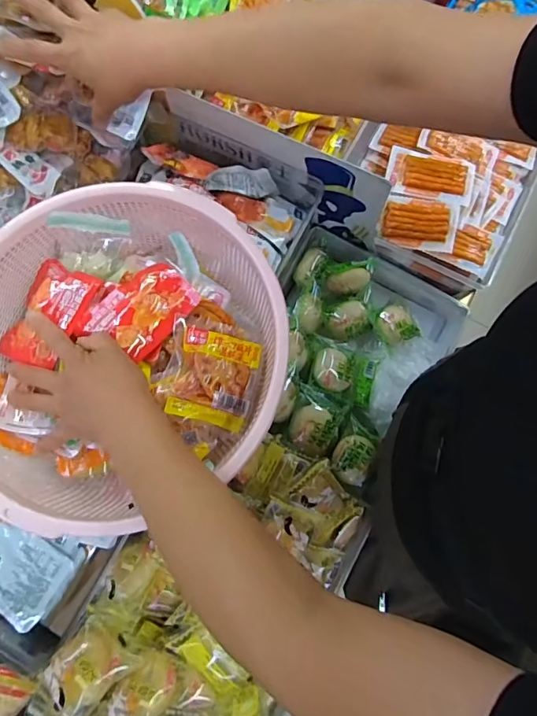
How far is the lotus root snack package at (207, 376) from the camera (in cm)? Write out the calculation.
Endpoints: (155, 380), (248, 408)
Actual size ≈ 9.3 cm
Apparent size = √((248 − 155)² + (408 − 380)²) = 97 px
Focal length ≈ 470 px
Distance = focal length × actual size ÷ apparent size = 470 × 9.3 ÷ 97 = 45.1 cm
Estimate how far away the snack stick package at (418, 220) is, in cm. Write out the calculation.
Endpoints: (381, 216), (456, 229)
Actual size ≈ 10.6 cm
Apparent size = √((456 − 381)² + (229 − 216)²) = 76 px
Distance = focal length × actual size ÷ apparent size = 470 × 10.6 ÷ 76 = 65.6 cm
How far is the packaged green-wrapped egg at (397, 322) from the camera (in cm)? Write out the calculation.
Endpoints: (384, 307), (404, 341)
Actual size ≈ 5.7 cm
Apparent size = √((404 − 384)² + (341 − 307)²) = 39 px
Distance = focal length × actual size ÷ apparent size = 470 × 5.7 ÷ 39 = 68.7 cm
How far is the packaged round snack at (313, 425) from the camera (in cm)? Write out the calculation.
Endpoints: (328, 395), (305, 455)
Actual size ≈ 8.1 cm
Apparent size = √((328 − 305)² + (455 − 395)²) = 64 px
Distance = focal length × actual size ÷ apparent size = 470 × 8.1 ÷ 64 = 59.5 cm
